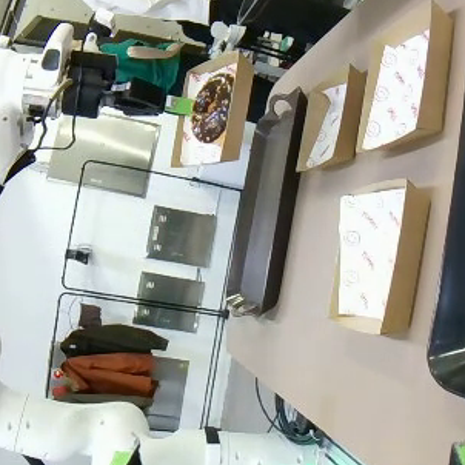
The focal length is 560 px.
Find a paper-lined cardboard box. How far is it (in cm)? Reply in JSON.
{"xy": [390, 313], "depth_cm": 50.4}
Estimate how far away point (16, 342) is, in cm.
380.6
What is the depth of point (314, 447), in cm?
98.5
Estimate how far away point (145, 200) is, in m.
4.037
